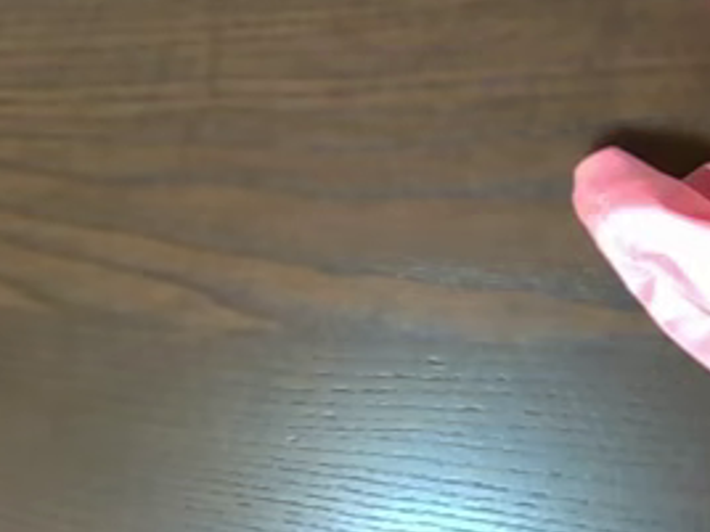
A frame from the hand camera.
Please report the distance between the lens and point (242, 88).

308 mm.

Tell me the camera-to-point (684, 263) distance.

236 mm.

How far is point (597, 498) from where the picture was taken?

273 mm.

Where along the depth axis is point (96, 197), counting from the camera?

335 mm.

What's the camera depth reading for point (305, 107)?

299 mm.

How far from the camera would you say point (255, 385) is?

314 mm.

